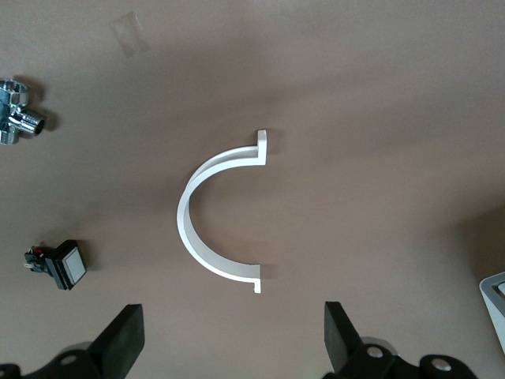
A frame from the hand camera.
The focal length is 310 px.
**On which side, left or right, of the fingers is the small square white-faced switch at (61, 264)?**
left

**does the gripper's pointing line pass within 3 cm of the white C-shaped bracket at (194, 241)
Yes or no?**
no

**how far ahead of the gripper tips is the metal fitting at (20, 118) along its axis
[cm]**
11.8 cm

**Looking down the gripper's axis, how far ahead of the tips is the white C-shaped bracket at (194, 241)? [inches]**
7.1 in

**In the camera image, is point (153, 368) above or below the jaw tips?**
below

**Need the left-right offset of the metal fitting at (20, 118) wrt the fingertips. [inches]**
left 7.9 in

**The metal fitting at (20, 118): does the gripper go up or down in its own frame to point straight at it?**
up

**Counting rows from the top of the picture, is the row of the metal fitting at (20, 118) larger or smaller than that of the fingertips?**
smaller

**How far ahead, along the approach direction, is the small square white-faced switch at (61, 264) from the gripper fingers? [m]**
0.174 m

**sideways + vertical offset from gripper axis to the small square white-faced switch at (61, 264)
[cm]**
left 20.8 cm, down 3.3 cm

